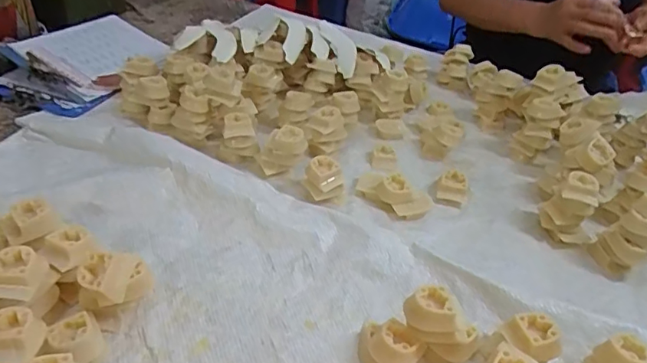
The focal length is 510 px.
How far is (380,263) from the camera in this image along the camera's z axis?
0.498 meters

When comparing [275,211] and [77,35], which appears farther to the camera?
[77,35]

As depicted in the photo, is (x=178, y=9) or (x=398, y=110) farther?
(x=178, y=9)

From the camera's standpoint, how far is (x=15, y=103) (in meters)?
0.673

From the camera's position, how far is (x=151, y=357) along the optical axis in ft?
1.306

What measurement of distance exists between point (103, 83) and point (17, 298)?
446mm

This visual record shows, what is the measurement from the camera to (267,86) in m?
0.717

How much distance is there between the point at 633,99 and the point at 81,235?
96.3cm

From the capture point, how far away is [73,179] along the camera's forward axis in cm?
53.8

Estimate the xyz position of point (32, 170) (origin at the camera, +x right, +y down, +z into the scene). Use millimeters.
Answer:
(-310, -12, 548)

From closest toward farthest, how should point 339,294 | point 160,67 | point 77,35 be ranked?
point 339,294, point 160,67, point 77,35

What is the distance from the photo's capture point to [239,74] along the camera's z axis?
2.353ft

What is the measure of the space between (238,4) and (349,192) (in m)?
0.749

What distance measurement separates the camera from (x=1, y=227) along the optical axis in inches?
17.79

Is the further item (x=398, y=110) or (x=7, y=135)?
(x=398, y=110)

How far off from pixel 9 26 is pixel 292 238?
0.551 meters

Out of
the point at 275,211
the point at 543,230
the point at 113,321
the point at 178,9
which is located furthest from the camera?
the point at 178,9

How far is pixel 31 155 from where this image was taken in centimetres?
57.4

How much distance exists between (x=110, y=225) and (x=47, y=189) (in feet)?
0.270

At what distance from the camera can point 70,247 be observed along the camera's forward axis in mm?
422

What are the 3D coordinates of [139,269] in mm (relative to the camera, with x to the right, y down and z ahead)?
(-147, 70, 409)

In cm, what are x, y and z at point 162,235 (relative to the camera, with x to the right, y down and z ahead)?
(-16.1, 5.4, 51.1)

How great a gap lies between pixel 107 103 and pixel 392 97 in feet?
1.313
